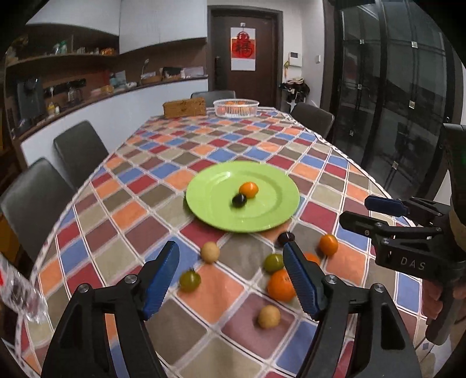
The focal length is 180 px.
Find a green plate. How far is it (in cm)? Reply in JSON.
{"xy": [210, 203], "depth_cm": 33.2}
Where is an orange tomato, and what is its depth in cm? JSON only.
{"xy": [249, 190], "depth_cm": 33.4}
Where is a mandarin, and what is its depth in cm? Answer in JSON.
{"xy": [280, 285], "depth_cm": 18.3}
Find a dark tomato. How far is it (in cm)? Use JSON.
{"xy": [239, 200], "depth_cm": 31.6}
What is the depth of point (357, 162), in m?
1.42
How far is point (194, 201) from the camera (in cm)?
32.1
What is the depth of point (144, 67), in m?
1.60
